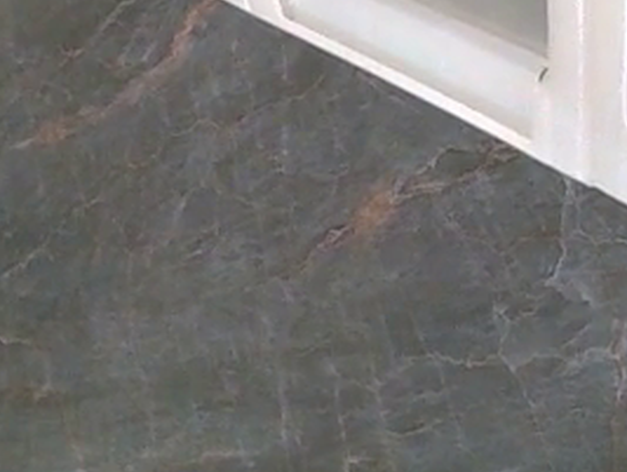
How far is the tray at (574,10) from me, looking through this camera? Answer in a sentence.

The scene depth at the tray at (574,10) is 6.7 inches.

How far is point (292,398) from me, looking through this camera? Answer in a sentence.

The scene depth at point (292,398) is 11.3 inches.

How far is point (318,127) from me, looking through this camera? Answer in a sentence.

The scene depth at point (318,127) is 11.6 inches.

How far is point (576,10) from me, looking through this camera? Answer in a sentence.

The scene depth at point (576,10) is 6.6 inches.

